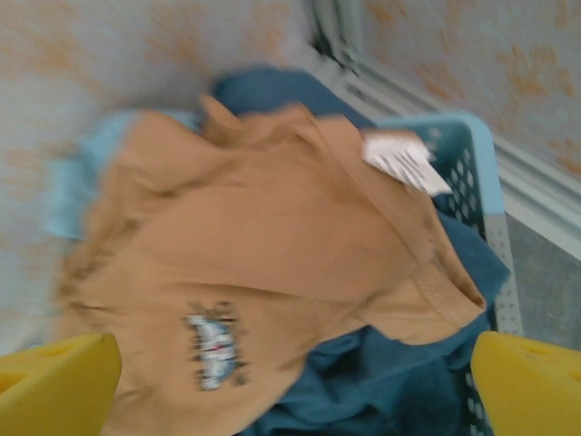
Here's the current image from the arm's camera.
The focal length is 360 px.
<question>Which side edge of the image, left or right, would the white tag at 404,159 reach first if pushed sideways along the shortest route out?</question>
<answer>right</answer>
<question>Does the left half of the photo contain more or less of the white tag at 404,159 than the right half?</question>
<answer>less</answer>
